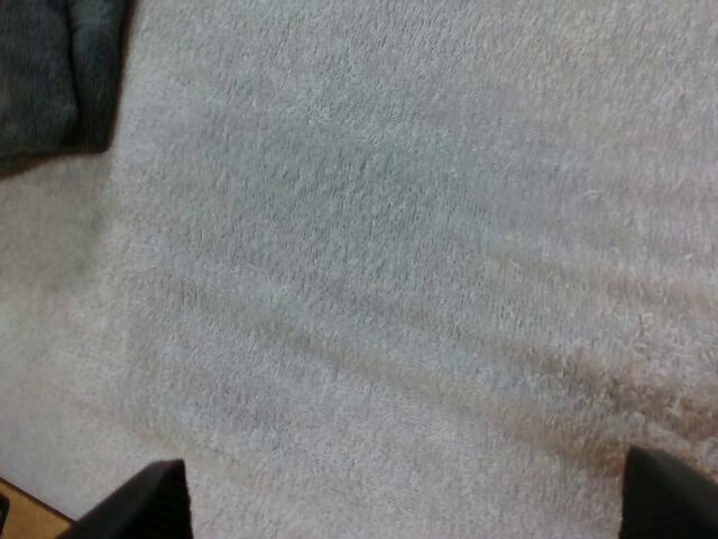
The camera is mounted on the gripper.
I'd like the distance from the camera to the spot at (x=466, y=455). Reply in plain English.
The depth is 31.4 cm.
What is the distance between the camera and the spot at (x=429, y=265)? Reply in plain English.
It's about 33.5 cm away.
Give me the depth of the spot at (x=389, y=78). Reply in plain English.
Roughly 35.9 cm from the viewpoint.
